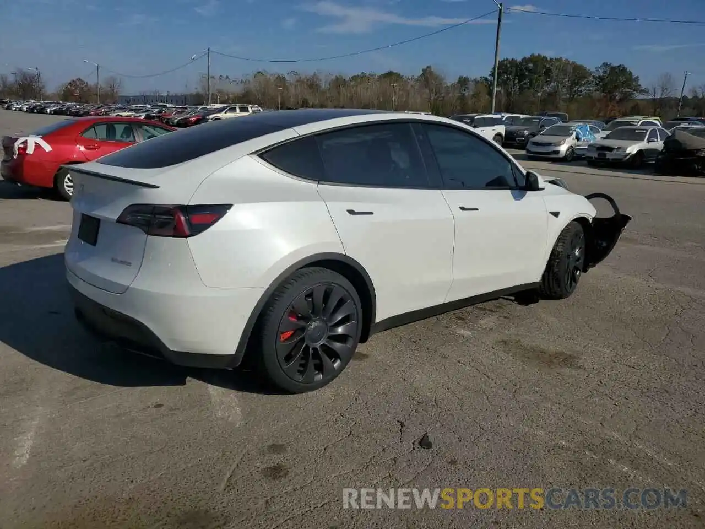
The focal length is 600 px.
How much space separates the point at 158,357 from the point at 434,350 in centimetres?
198

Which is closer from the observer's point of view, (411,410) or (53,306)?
(411,410)

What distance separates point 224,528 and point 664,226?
9425 millimetres

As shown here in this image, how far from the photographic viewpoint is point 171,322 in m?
3.09

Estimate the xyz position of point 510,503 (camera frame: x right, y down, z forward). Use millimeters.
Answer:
(703, 1066, 2691)

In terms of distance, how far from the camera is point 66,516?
2.52 meters

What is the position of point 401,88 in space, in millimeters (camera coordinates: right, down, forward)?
(4730, -17023, 58625)

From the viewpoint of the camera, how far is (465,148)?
4.58 meters

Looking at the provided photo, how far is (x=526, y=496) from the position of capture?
2738mm

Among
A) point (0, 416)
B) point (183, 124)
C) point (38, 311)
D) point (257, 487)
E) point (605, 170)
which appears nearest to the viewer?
point (257, 487)

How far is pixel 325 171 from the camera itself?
11.9 ft

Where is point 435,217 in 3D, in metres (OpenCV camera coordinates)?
(0.56, -0.31, 4.05)

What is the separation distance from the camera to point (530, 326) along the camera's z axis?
194 inches

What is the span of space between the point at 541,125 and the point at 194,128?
30942mm

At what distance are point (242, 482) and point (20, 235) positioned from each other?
20.5 feet

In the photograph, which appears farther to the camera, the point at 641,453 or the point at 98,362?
the point at 98,362

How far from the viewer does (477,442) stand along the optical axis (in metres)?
3.16

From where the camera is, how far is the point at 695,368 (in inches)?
164

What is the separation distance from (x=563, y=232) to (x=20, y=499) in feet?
14.7

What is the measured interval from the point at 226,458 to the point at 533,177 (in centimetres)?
323

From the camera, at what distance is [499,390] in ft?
12.3

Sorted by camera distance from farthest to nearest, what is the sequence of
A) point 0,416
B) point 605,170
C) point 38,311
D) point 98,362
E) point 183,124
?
point 183,124 → point 605,170 → point 38,311 → point 98,362 → point 0,416

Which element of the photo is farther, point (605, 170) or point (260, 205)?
point (605, 170)
